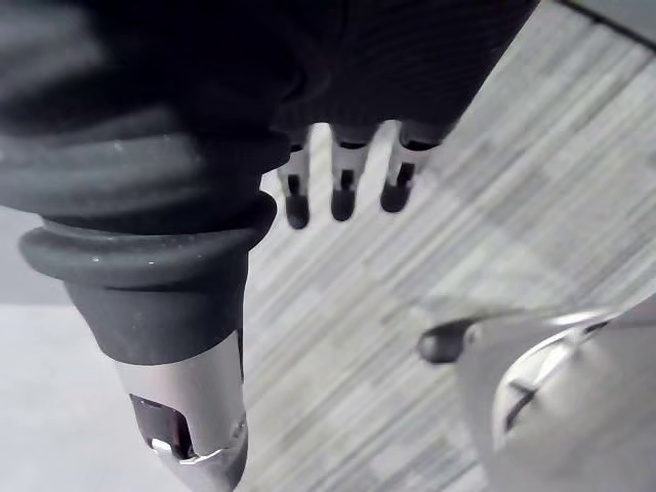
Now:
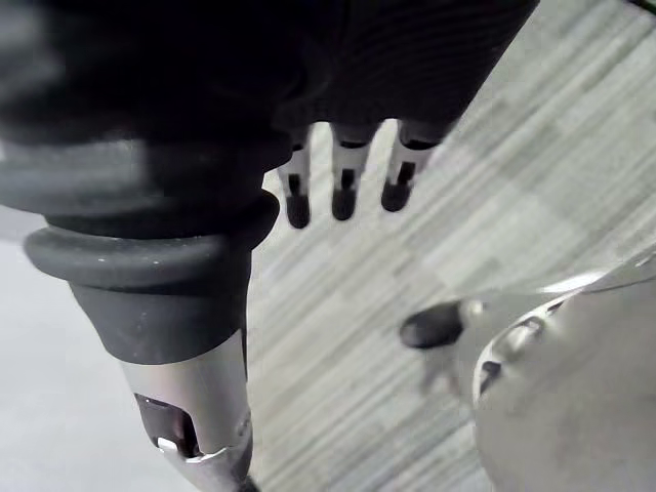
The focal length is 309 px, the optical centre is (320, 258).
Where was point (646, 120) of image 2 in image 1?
[639, 163]
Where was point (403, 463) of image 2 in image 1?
out of view
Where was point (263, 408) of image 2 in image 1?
[258, 454]
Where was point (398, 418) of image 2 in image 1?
[389, 470]
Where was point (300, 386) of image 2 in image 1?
[293, 434]
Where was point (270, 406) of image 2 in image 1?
[264, 453]
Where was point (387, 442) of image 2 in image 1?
out of view
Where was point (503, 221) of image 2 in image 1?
[491, 271]
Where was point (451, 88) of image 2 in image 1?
on the gripper
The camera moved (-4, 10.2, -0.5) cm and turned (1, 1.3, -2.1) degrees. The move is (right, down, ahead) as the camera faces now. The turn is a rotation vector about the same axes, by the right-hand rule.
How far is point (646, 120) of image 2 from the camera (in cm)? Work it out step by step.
Same point in image 1: (639, 163)
Lens distortion: too large to triangulate
Depth ≈ 48.3 cm
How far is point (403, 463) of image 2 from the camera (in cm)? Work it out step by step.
Same point in image 1: out of view, so can't triangulate
Depth ≈ 51.9 cm
